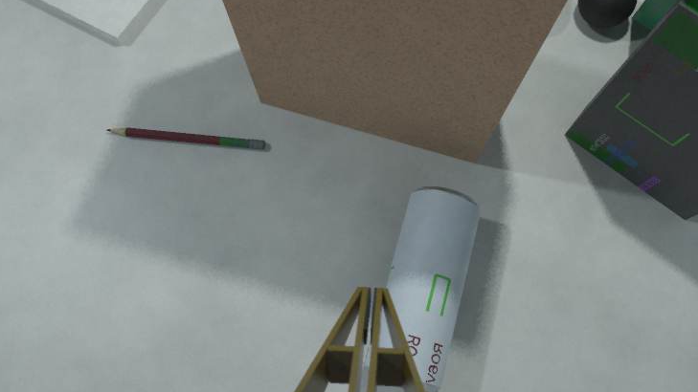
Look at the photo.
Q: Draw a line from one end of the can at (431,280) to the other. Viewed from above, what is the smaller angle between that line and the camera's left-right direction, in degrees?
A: 73°.
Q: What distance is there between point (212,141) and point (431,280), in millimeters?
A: 209 mm.
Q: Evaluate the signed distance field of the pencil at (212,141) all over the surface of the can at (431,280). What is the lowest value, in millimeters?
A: 125 mm.
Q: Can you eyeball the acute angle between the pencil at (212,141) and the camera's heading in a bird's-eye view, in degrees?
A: 80°.
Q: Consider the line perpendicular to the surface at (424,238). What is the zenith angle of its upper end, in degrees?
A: 22°.
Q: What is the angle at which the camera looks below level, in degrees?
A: 73°.
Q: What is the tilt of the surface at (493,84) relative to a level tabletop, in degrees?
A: 90°.
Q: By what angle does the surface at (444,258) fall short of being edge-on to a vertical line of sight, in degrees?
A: 75°.
